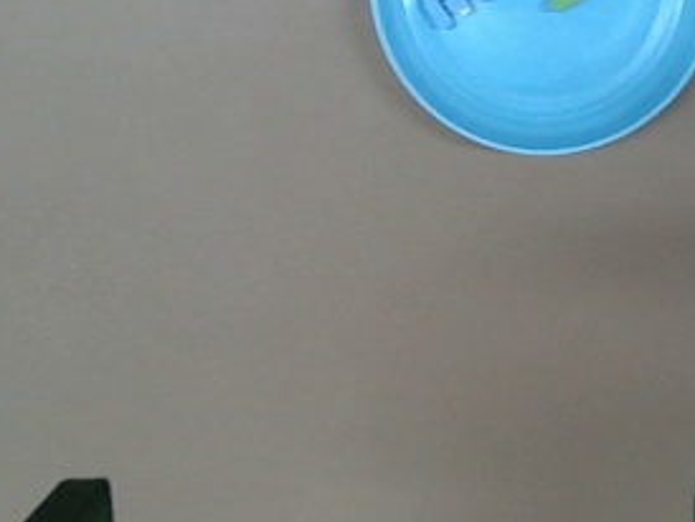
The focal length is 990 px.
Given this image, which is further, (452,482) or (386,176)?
(452,482)

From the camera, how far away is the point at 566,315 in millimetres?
617

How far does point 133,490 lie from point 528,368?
0.902 ft

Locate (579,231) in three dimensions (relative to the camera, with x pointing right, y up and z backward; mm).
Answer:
(144, 18, -601)

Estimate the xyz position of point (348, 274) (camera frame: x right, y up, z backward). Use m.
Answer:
(0.002, -0.008, -0.628)

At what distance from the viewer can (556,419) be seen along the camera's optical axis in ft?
2.092

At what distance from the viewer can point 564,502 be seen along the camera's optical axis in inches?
25.71

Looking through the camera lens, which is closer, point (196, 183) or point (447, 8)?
point (447, 8)

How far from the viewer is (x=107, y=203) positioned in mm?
634

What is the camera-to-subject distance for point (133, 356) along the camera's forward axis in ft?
2.167

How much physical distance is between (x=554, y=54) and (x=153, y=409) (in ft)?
1.130

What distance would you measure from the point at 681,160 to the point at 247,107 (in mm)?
267

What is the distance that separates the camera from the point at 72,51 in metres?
0.610

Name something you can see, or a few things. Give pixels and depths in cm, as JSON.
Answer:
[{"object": "blue plate", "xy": [637, 72], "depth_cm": 55.6}]

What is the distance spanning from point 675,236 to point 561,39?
0.143m

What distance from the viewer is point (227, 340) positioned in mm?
650

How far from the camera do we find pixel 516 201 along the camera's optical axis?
0.601 m
